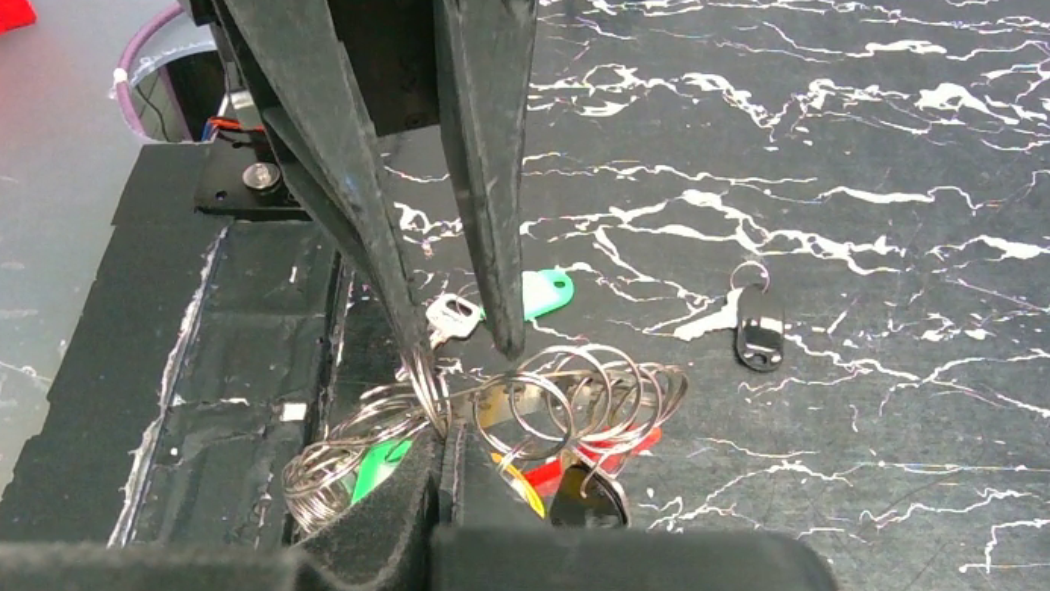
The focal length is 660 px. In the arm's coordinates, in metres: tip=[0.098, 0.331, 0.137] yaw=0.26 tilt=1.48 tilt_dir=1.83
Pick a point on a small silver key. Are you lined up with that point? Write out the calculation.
Small silver key: at (718, 322)
Spot straight below the gripper: (457, 589)
Gap right in the image ≈ 0.124 m
Gap up in the image ≈ 0.123 m
Image right, in the arm's axes = (cos(yaw), sin(yaw)) = (cos(0.26), sin(0.26)) = (0.966, 0.257)
Image up, in the arm's axes = (-sin(yaw), cos(yaw)) = (-0.257, 0.966)
Move = gap right · image right + gap up · image up = 0.124 · (0.966, 0.257) + 0.123 · (-0.257, 0.966) = (0.088, 0.151) m
New position = tip + move = (0.098, 0.331) + (0.088, 0.151) = (0.186, 0.482) m
Length of the move = √(0.088² + 0.151²) = 0.175 m
Lined up (within 0.02 m)? 0.175 ≥ 0.02, so no
